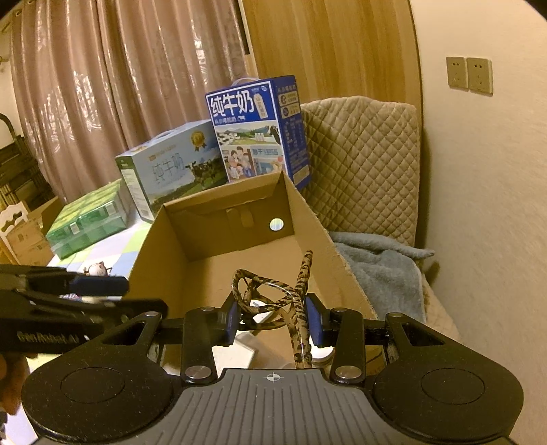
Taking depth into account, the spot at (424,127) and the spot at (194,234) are seven hundred seventy millimetres apart.
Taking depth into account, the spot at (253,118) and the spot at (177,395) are five hundred eighty-four millimetres apart.
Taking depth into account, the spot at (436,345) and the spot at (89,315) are one hundred fifty-four millimetres apart.
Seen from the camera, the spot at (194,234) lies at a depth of four hundred forty-two millimetres.
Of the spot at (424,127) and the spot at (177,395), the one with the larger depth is the spot at (424,127).
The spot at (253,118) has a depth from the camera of five hundred forty-four millimetres.
